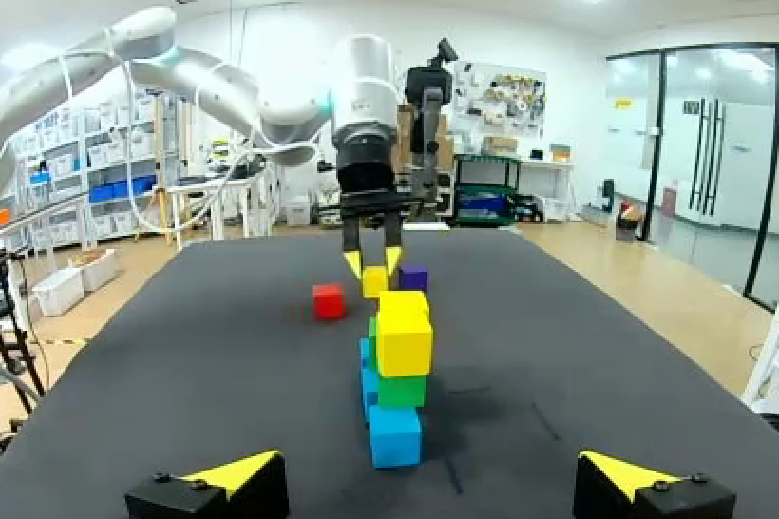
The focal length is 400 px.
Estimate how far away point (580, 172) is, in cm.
468.4
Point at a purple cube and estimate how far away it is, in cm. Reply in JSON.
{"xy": [415, 278], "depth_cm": 49.7}
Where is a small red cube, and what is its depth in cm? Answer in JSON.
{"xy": [329, 293], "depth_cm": 42.2}
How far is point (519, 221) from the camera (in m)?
4.392
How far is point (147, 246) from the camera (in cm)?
322.0
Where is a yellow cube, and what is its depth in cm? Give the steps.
Location: (405, 331)
Edges: (404, 308), (404, 375)
Span in pixels = 375 - 308 = 67 px
True span: about 4.0 cm
Distance from the camera = focal length * true span / span in pixels = 400 * 4.0 / 67 = 23.9 cm
